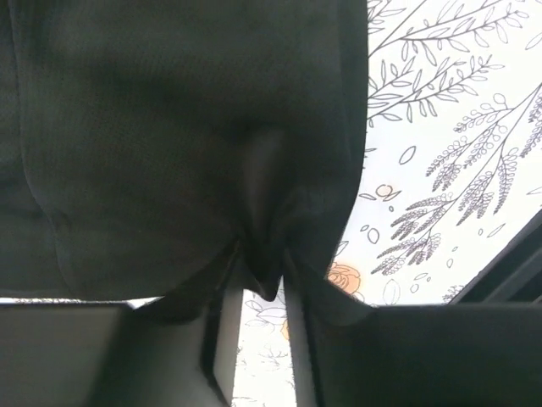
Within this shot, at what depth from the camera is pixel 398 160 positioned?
0.123 m

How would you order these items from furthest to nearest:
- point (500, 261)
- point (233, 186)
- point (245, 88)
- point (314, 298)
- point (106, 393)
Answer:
point (500, 261)
point (233, 186)
point (245, 88)
point (314, 298)
point (106, 393)

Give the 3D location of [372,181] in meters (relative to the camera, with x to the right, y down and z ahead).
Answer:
(0.042, -0.010, 0.129)

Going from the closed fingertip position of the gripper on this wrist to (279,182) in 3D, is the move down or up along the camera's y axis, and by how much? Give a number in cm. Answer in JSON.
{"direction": "up", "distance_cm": 2.7}

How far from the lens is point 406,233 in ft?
0.470

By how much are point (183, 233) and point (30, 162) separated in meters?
0.064

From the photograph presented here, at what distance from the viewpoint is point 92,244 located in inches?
5.88

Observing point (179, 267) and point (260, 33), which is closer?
point (260, 33)

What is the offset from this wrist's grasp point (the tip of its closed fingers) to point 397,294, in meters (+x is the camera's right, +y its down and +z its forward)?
(0.069, 0.027, 0.018)

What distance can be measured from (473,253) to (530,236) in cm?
2.3

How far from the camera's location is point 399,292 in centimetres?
16.6

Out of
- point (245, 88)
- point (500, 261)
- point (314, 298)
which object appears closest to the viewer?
point (314, 298)

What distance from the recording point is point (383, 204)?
5.32 inches

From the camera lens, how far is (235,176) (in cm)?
12.5

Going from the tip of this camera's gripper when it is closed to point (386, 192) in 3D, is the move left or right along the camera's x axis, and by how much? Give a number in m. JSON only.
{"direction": "right", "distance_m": 0.050}

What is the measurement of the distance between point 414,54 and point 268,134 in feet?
0.170

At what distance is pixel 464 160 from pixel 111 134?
129mm

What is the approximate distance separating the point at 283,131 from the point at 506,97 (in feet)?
0.242

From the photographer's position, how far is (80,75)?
0.349 feet

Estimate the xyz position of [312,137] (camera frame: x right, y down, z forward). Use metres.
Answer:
(0.017, -0.024, 0.116)

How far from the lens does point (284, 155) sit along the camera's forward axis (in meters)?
0.120

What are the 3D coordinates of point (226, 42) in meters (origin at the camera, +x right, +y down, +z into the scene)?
(-0.011, -0.049, 0.099)

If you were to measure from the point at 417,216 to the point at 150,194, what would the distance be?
0.361 feet

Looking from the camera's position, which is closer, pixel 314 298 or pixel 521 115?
pixel 314 298

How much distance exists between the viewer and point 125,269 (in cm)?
15.7

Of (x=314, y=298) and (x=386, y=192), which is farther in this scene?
(x=386, y=192)

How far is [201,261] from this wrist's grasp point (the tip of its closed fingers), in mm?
28
